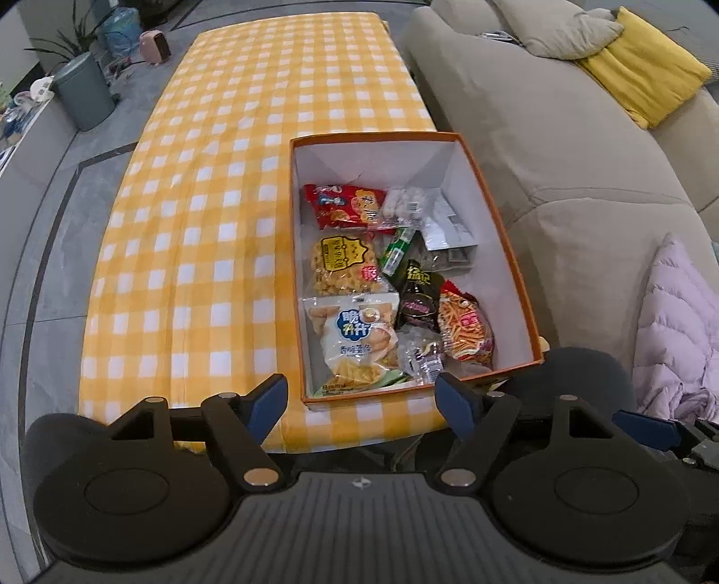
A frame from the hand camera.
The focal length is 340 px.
The distance separating the orange stick-snack bag near 465,327 and the red pack near 343,206 is roughly 8.4 inches.
Measured from the camera, the beige sofa near 539,134 sits behind the orange stick-snack bag near 465,327 by 9.6 inches.
The actual distance between the spot at 501,301 and the yellow checked table near 215,215 is close to 15.8 inches.
The camera sees the yellow checked table near 215,215 at a depth of 17.8 inches.
Seen from the camera, of the white-and-blue chip bag near 357,346 and the red pack near 343,206 the further one is the red pack.
Looking through the camera, the yellow pack near 342,265 is about 15.0 inches away.
In terms of distance to the camera, between the spot at 157,319 and the spot at 336,30 the larger belongs to the spot at 336,30.
Along the camera's viewing axis, the orange box near 501,235 is 12.8 inches out.
